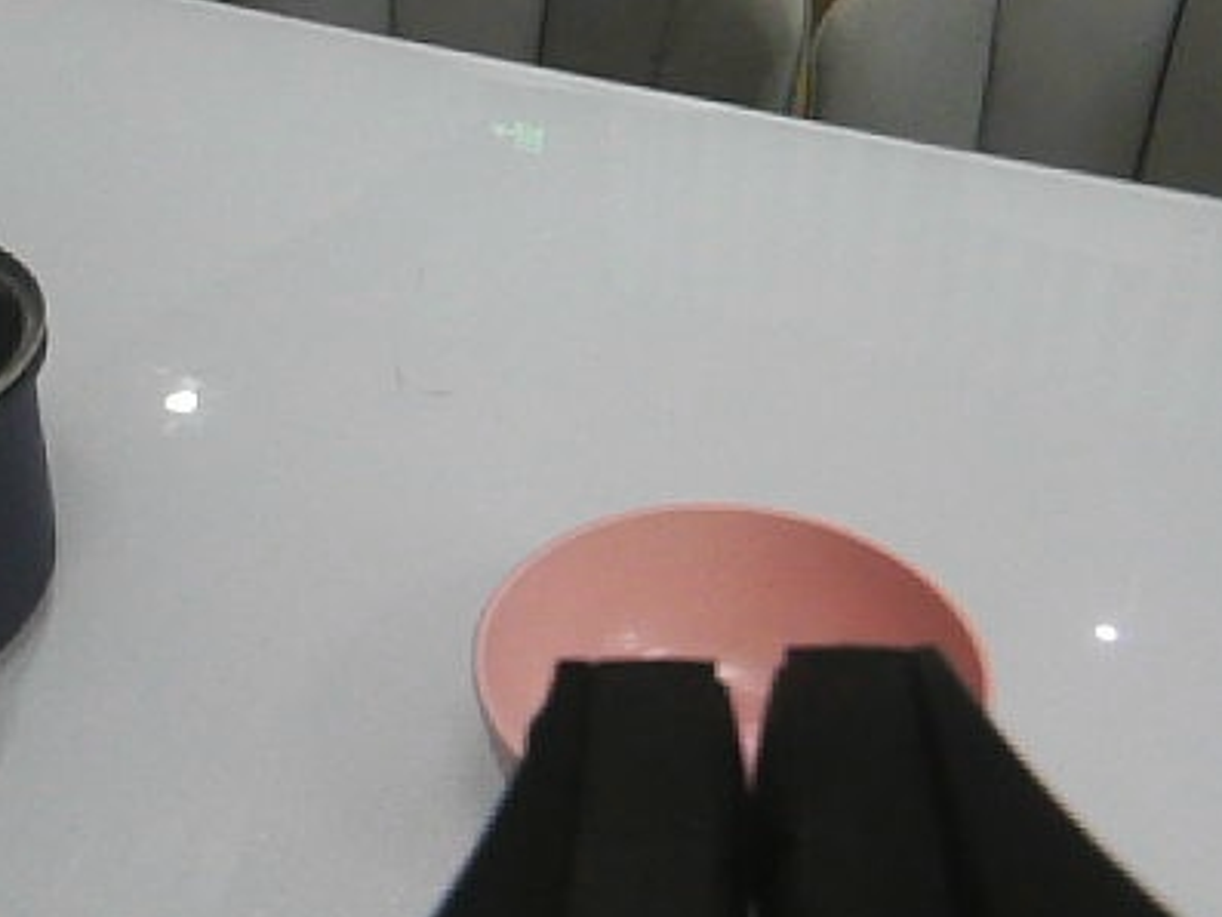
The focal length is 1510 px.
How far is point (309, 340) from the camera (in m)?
0.640
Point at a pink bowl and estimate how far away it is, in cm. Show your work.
Pixel: (727, 583)
Endpoints: (478, 632), (971, 632)
Size in pixels = 971 - 478 = 493 px
Actual size ≈ 13.3 cm
Distance = focal length * actual size / size in pixels = 1510 * 13.3 / 493 = 40.7 cm
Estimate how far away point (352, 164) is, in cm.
81.2
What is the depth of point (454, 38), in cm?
127.3
